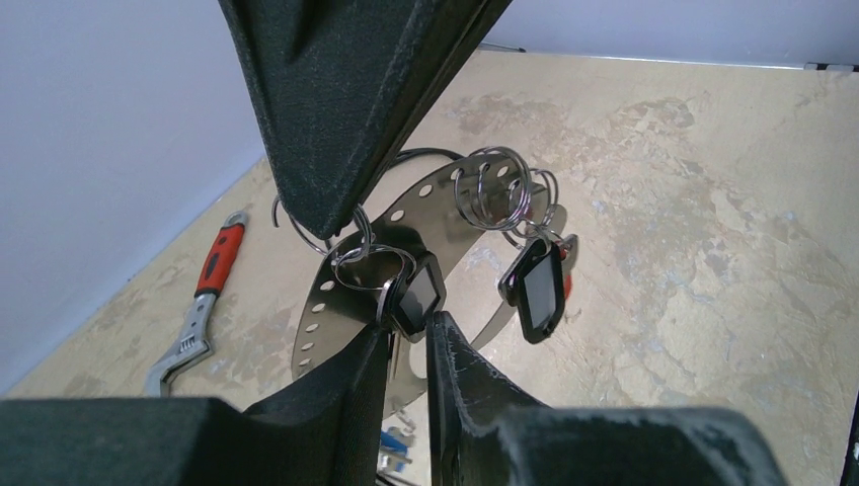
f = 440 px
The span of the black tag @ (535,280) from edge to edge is 2.1cm.
